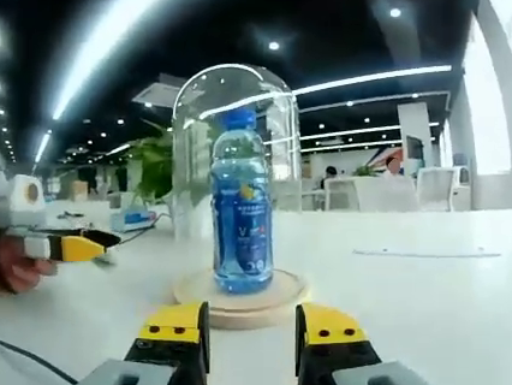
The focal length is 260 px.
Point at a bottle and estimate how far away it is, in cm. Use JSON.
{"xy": [239, 171], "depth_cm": 26.5}
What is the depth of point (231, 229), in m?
0.264
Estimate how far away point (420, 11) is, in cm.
200.4
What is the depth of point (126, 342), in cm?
17.2
